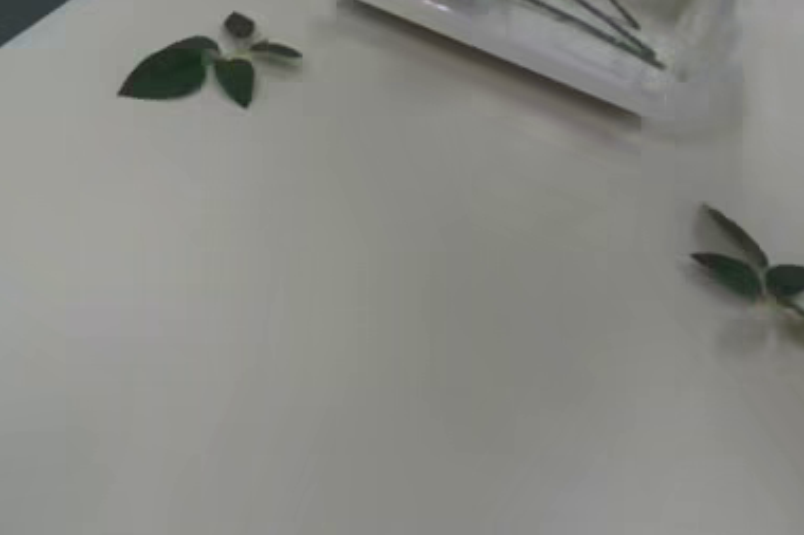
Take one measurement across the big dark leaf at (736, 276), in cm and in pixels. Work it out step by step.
True size ≈ 5.4 cm
Edge pixels: (695, 256), (760, 288)
Apparent size = sqrt((760 - 695)^2 + (288 - 256)^2) = 72 px
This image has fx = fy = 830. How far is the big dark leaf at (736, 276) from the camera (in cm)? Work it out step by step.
Depth = focal length * true size / apparent size = 830 * 5.4 / 72 = 62.2 cm
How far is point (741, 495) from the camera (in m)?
0.497
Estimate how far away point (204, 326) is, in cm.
50.6
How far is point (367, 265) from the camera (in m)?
0.567
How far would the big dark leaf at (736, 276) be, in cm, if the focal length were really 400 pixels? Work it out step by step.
Depth = focal length * true size / apparent size = 400 * 5.4 / 72 = 30.0 cm
